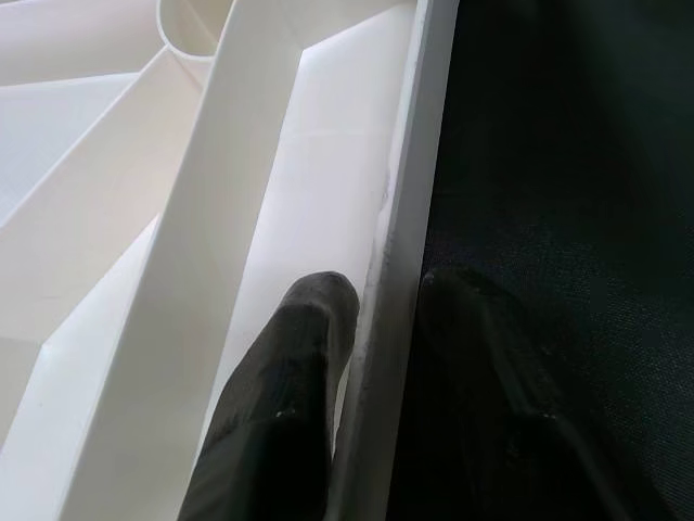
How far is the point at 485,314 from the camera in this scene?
0.076 m

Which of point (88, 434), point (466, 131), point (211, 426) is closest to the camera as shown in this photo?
point (211, 426)

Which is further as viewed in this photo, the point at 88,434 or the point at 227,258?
the point at 227,258

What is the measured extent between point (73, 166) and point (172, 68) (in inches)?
1.84

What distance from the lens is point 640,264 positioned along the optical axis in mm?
99

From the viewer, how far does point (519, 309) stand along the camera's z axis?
8.2 centimetres

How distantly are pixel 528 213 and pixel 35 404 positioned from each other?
0.568 ft

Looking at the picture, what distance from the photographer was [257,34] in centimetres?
14.5

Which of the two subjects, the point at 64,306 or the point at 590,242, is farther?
the point at 64,306

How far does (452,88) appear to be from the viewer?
13.3cm

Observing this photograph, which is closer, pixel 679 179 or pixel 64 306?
pixel 679 179

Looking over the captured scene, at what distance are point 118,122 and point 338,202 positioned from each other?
0.251ft

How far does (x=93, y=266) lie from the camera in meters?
0.156

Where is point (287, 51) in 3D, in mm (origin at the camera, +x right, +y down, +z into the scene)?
(-24, -78, 164)

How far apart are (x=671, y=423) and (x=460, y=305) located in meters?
0.047

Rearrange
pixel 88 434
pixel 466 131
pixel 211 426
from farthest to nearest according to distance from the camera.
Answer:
pixel 466 131
pixel 88 434
pixel 211 426

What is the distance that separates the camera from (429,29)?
111 millimetres

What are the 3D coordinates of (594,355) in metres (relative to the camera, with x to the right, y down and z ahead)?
(0.052, 0.020, 0.093)

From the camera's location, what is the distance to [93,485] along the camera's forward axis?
89 millimetres

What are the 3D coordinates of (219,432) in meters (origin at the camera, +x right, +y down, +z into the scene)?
(-0.018, 0.024, 0.060)

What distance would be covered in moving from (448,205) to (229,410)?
0.078 meters

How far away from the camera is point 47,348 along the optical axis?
15.8 cm
